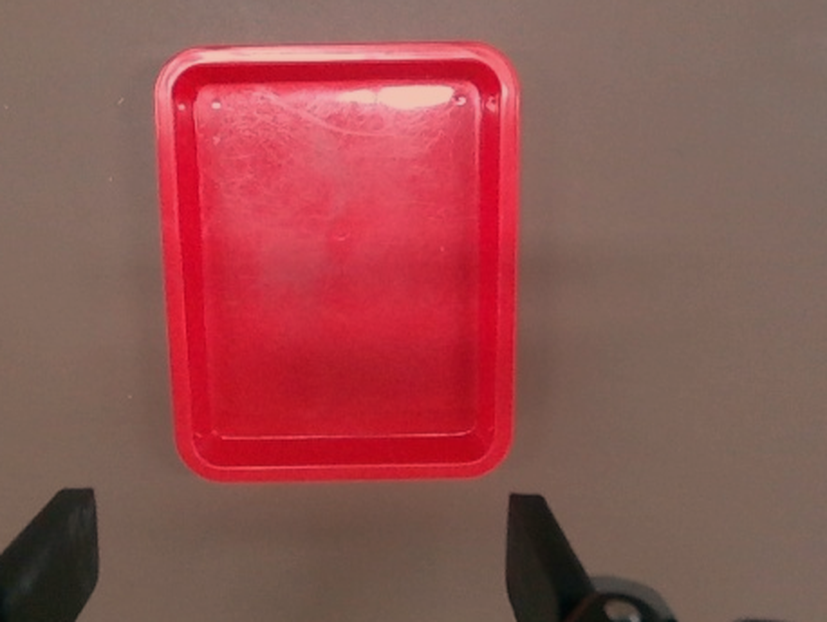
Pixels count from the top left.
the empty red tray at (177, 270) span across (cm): 26.4
